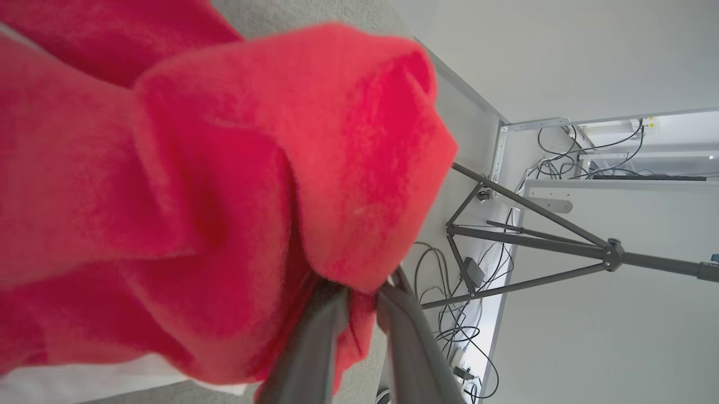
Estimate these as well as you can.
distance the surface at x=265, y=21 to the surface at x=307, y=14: 3.4 centimeters.
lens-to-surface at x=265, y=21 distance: 15.7 centimeters.
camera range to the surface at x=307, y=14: 17.7 centimeters.
